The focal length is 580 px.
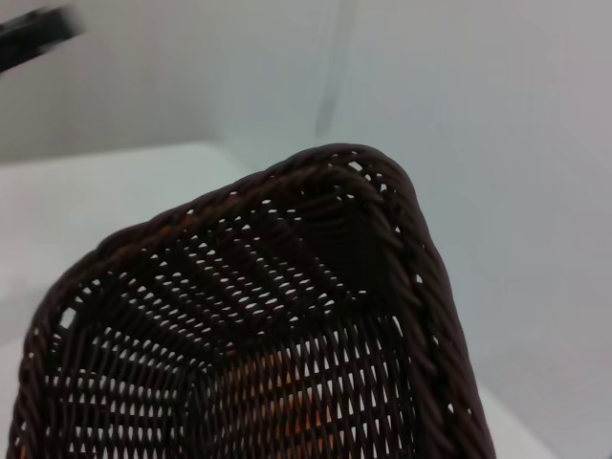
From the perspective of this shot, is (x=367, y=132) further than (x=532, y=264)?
Yes

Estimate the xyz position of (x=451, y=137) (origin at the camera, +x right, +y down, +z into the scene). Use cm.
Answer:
(12.7, -8.5, 53.0)

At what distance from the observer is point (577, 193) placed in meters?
0.447

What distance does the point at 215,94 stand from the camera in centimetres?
82.6

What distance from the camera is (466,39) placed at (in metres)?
0.495

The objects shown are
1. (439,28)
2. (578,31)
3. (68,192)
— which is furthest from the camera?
(68,192)

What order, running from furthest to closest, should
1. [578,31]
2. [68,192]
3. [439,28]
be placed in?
[68,192] > [439,28] > [578,31]

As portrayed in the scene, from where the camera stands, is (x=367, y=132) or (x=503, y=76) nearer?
(x=503, y=76)

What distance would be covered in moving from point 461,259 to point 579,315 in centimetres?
11.8

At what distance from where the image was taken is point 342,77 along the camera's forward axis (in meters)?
0.629

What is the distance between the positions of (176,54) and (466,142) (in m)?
0.521

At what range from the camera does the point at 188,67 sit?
85.7 cm

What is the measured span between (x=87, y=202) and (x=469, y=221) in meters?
0.406

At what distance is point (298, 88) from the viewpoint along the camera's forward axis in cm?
69.1

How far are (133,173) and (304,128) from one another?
0.216m

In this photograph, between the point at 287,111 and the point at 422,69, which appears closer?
the point at 422,69

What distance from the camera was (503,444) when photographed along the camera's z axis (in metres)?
0.504

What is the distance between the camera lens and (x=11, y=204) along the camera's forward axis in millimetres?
609

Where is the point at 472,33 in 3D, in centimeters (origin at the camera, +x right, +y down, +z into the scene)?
(13.4, -16.5, 48.8)

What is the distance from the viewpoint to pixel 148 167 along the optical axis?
0.731 metres

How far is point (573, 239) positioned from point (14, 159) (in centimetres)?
91.2

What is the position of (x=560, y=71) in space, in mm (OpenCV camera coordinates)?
(184, -119, 434)

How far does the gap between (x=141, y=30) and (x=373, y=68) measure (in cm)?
46.9
